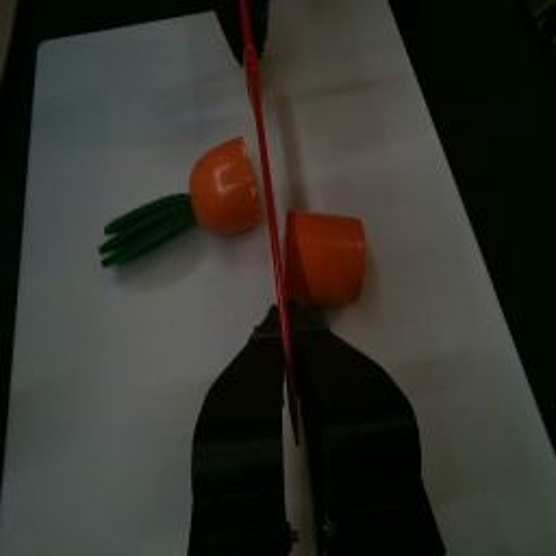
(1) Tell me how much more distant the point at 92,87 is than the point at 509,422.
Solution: 49 millimeters
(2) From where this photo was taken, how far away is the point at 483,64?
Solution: 232 millimeters
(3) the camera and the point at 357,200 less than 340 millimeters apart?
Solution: yes
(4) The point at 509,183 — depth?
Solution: 208 millimeters
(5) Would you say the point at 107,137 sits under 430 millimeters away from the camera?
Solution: yes
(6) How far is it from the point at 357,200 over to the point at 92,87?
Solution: 176 millimeters
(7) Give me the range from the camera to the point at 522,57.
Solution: 234 millimeters
